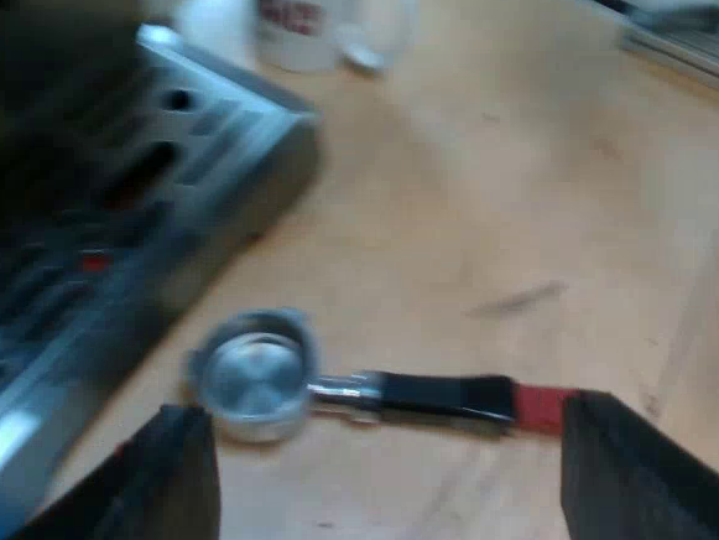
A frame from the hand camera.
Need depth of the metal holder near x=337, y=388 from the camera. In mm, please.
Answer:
In this image, the depth of the metal holder near x=337, y=388 is roughly 375 millimetres.
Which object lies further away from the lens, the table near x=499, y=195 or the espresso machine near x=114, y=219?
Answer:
Given the table near x=499, y=195 and the espresso machine near x=114, y=219, the farther one from the lens is the table.
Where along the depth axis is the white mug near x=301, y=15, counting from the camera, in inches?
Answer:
The white mug near x=301, y=15 is at a depth of 19.8 inches.
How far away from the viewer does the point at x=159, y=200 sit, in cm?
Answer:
The camera is separated from the point at x=159, y=200 by 38.1 centimetres.
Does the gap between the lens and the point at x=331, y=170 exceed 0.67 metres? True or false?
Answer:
False
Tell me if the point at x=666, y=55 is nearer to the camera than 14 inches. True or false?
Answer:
False
